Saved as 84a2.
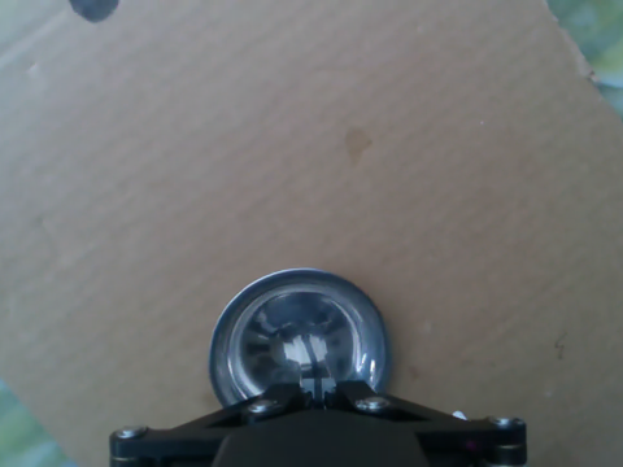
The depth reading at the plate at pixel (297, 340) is 243 mm.
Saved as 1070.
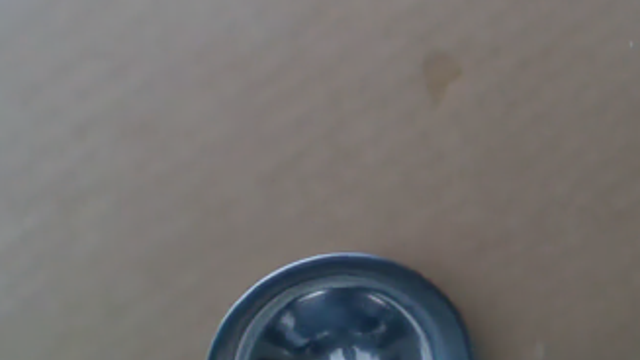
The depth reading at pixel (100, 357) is 259 mm.
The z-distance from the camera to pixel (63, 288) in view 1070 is 255 mm.
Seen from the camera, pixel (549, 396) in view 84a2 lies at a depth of 281 mm.
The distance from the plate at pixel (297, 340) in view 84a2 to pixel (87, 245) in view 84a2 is 98 mm.
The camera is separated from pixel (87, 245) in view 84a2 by 252 mm.
